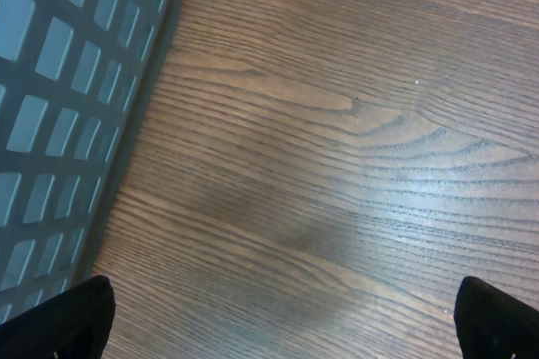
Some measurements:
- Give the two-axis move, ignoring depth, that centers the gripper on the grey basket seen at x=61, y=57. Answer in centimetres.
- Left: 10 centimeters, up: 6 centimeters
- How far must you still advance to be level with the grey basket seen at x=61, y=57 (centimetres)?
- About 9 centimeters
